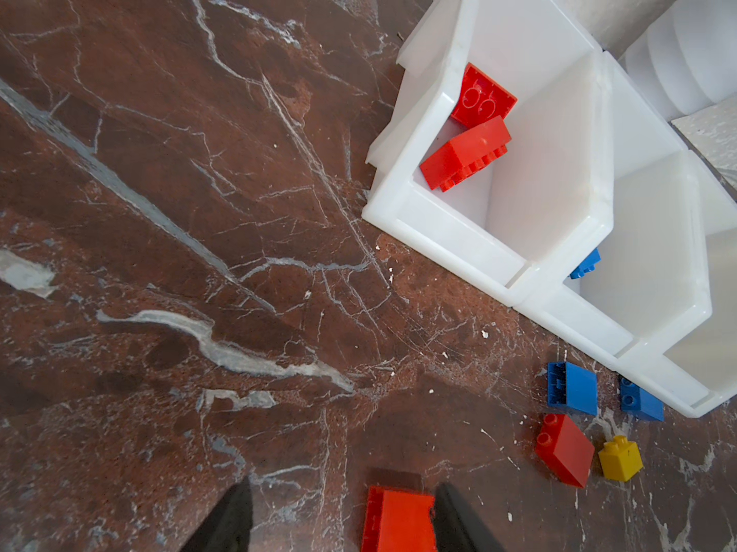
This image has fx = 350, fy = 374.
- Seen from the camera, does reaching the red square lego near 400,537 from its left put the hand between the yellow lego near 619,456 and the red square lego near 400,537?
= no
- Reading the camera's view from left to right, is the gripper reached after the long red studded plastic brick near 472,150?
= no
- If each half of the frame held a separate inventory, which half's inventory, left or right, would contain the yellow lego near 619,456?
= right
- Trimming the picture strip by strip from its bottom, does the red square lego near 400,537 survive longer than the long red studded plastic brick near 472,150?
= no
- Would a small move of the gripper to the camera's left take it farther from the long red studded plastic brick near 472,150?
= yes
